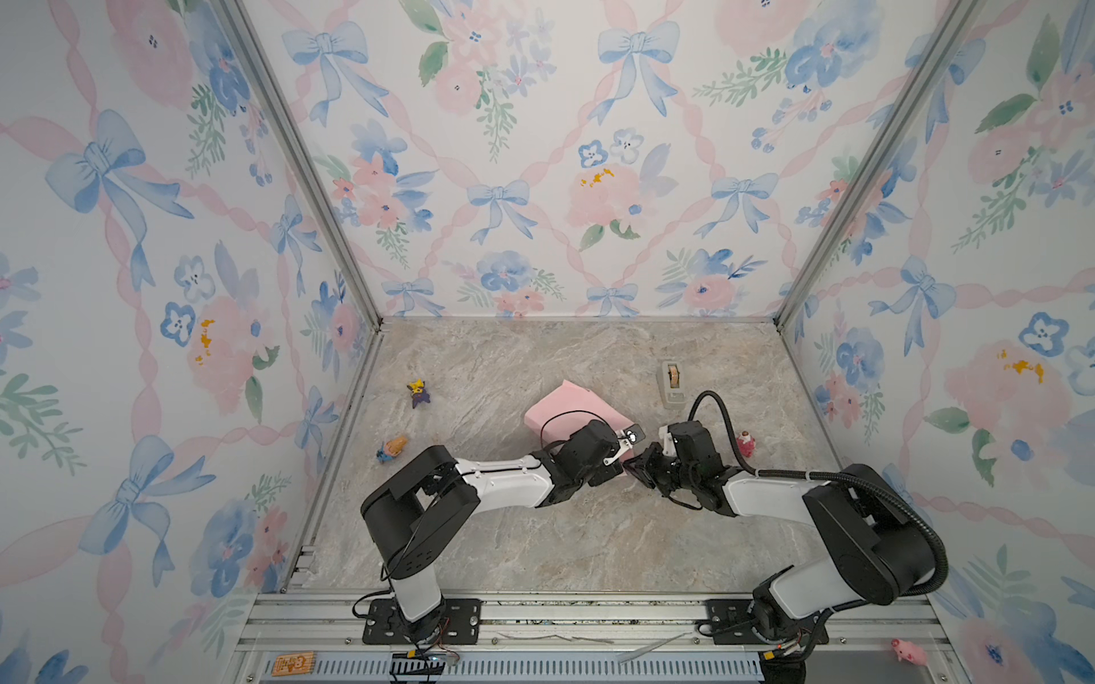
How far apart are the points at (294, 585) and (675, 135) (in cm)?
118.5
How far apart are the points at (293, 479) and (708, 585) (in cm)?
85.1
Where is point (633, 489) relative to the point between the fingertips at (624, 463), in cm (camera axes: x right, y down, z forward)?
1.7, 5.4, -1.1
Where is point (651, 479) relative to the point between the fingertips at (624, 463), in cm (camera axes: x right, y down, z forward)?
3.7, 1.0, -9.3
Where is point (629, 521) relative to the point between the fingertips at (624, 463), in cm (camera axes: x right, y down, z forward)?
0.0, 10.6, -5.7
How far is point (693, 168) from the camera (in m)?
0.95
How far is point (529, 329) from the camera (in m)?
1.23
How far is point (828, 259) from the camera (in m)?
1.09
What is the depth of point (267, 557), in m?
0.81
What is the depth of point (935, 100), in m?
0.79
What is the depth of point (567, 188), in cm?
98.9
